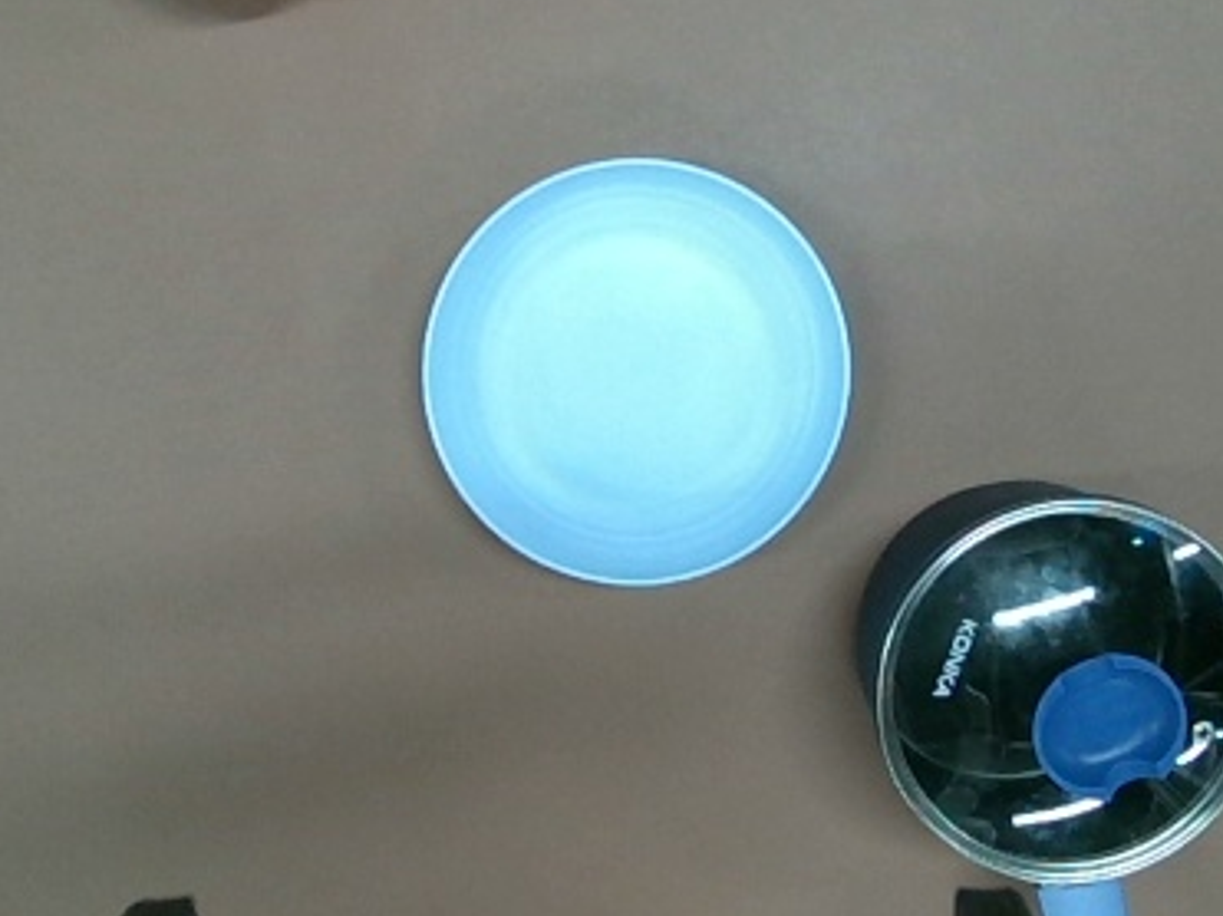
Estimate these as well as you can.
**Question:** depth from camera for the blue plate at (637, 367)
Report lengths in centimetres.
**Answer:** approximately 61.7 centimetres

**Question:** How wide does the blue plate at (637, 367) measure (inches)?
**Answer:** approximately 8.0 inches

